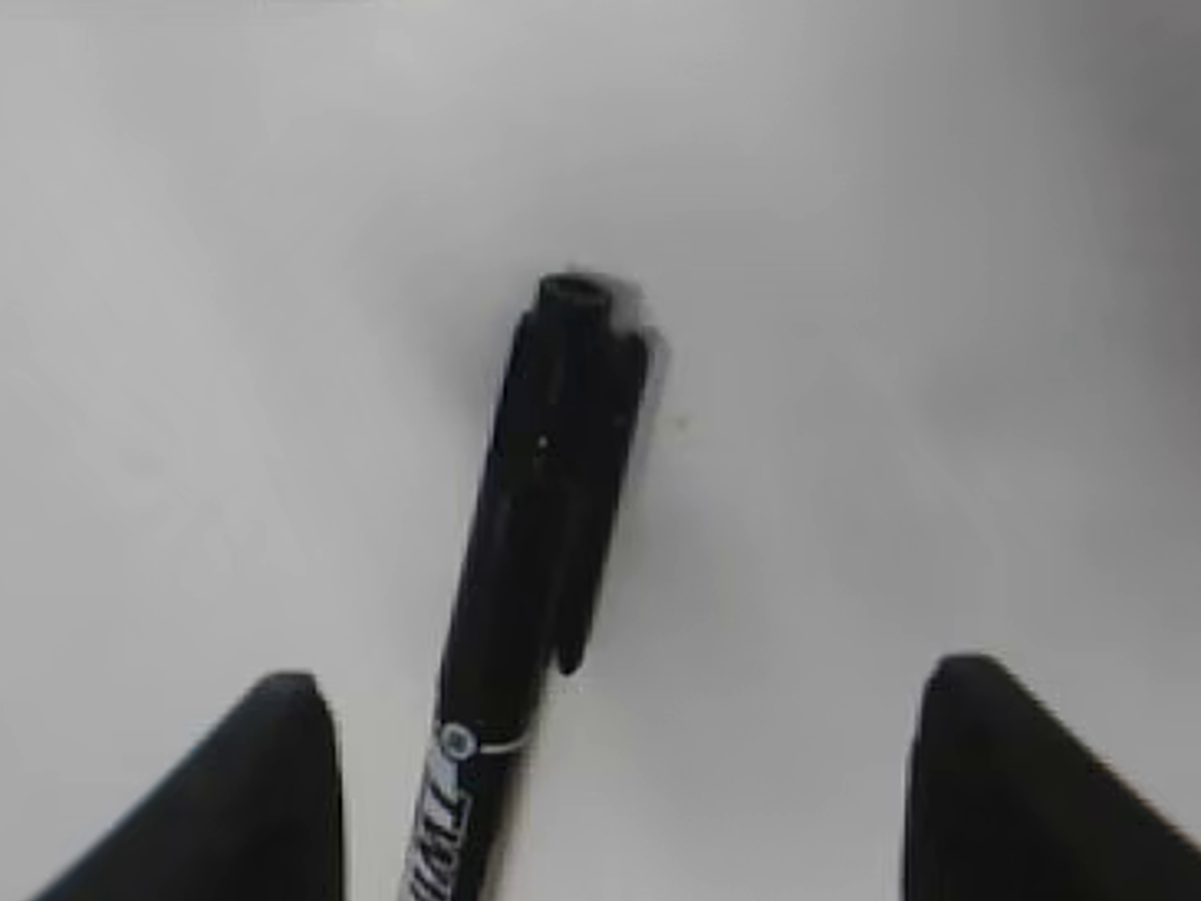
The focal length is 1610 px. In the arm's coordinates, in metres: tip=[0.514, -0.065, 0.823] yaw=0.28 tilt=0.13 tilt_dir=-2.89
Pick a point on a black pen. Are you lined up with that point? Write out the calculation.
Black pen: pixel (577, 369)
Where the gripper would land: (684, 504)
Offset right in the picture: about -0.009 m
Offset up in the picture: about 0.018 m
Picture right, in the arm's axes = (cos(yaw), sin(yaw)) = (cos(0.28), sin(0.28)) = (0.961, 0.276)
Picture up, in the arm's axes = (-sin(yaw), cos(yaw)) = (-0.276, 0.961)
Move = offset right * picture right + offset up * picture up = -0.009 * (0.961, 0.276) + 0.018 * (-0.276, 0.961) = (-0.014, 0.015) m
Target = tip + move = (0.514, -0.065) + (-0.014, 0.015) = (0.500, -0.050) m
Length of the move = sqrt((-0.014)^2 + 0.015^2) = 0.021 m
Lined up (within 0.02 m)? 0.021 >= 0.02, so no
